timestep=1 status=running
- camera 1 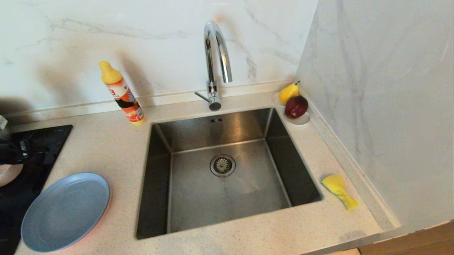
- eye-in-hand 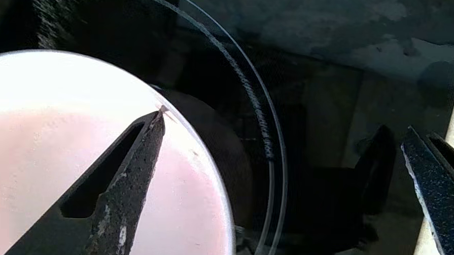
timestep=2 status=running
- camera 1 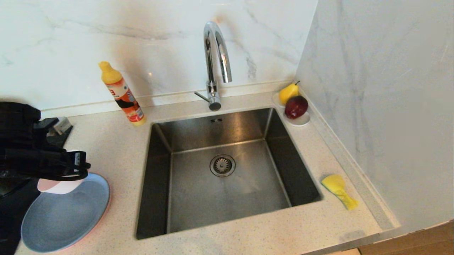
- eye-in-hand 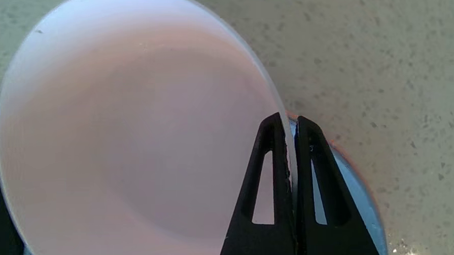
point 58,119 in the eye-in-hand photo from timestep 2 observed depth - 19.8 centimeters.
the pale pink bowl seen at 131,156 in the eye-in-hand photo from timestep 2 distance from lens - 21.7 centimeters.
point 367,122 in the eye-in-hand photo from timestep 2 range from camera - 20.1 centimeters.
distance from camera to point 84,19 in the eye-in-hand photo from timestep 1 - 16.1 centimeters.
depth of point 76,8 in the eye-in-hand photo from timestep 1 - 16.3 centimeters.
